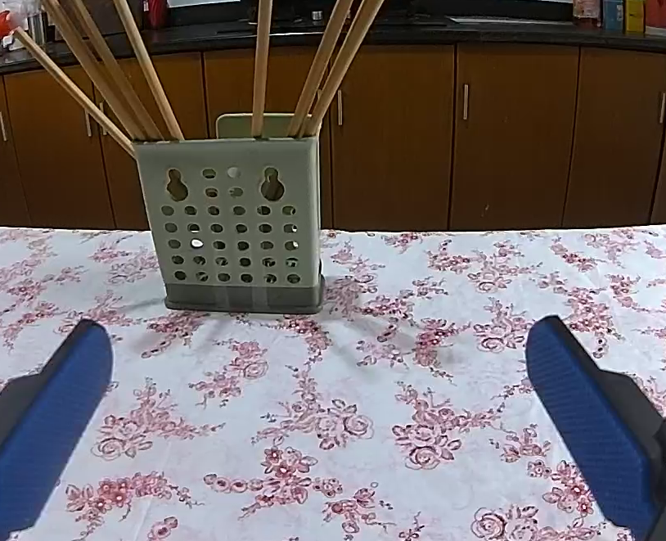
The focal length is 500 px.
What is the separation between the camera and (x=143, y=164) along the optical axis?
13.00 inches

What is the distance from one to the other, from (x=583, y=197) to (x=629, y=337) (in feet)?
4.586

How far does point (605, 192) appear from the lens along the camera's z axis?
5.063 ft

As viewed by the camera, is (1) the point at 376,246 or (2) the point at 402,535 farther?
(1) the point at 376,246

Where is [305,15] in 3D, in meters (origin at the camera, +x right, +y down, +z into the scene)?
(-0.088, -0.830, 1.499)

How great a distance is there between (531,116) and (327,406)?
1388mm

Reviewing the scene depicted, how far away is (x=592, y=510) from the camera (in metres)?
0.220

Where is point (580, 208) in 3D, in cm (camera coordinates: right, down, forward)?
(85.3, -18.7, 157.6)

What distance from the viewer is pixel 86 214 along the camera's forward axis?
1610 mm

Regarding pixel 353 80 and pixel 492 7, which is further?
pixel 492 7

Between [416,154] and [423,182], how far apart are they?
0.095m

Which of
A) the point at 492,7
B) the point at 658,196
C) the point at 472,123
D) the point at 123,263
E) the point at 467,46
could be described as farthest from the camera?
the point at 492,7

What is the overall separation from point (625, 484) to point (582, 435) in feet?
0.060

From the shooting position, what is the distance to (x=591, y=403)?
3.42 inches

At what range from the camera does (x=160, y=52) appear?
133.4 centimetres

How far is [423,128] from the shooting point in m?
1.449

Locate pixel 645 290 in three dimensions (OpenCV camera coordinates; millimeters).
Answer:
(282, 30, 394)

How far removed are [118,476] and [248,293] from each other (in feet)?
0.588

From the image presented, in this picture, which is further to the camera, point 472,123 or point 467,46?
point 472,123

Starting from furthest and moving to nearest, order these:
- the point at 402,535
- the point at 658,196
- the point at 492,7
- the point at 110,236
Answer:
the point at 492,7
the point at 658,196
the point at 110,236
the point at 402,535

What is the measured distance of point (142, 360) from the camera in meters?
0.338

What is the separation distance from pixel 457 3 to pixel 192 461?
6.401 ft

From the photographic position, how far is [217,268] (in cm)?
37.8
